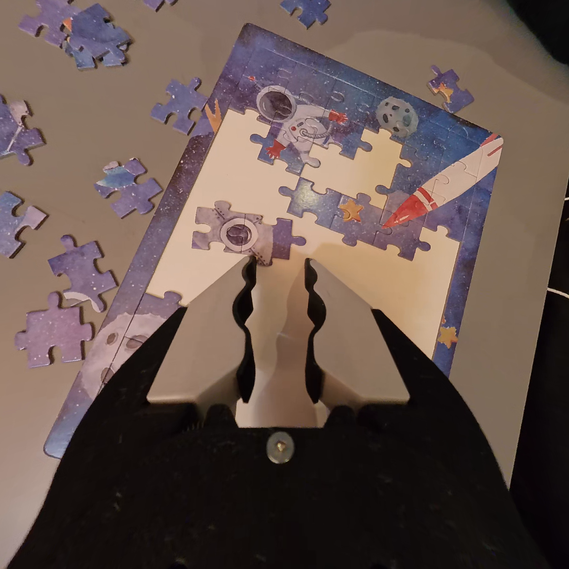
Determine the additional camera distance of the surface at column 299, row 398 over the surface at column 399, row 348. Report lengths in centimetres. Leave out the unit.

6.9

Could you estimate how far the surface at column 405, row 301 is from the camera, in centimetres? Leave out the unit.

16.3

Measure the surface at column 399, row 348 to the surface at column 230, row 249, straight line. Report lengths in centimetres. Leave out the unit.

11.3

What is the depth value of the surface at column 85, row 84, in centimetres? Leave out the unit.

15.4

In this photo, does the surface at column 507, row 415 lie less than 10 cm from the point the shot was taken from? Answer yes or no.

no

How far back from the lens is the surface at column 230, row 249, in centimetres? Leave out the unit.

15.3

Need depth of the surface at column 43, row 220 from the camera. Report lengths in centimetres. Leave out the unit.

14.2

